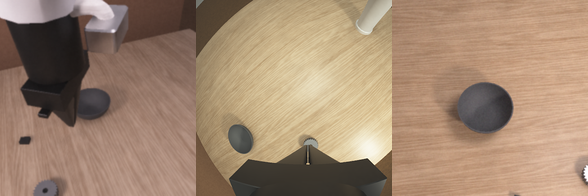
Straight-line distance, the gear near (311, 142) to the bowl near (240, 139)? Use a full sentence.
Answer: Between the gear near (311, 142) and the bowl near (240, 139), the distance is 0.335 metres.
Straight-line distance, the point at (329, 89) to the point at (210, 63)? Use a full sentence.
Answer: Between the point at (329, 89) and the point at (210, 63), the distance is 0.693 metres.
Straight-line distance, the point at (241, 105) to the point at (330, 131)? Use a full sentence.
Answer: Between the point at (241, 105) and the point at (330, 131), the distance is 0.404 metres.
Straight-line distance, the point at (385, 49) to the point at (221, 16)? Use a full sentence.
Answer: Between the point at (385, 49) and the point at (221, 16), the distance is 2.623 metres.
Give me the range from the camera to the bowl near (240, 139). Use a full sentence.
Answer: The photo places the bowl near (240, 139) at a depth of 0.482 metres.
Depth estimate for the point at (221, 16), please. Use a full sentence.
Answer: The camera is separated from the point at (221, 16) by 1.519 metres.
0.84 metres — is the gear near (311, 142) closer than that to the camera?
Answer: Yep.
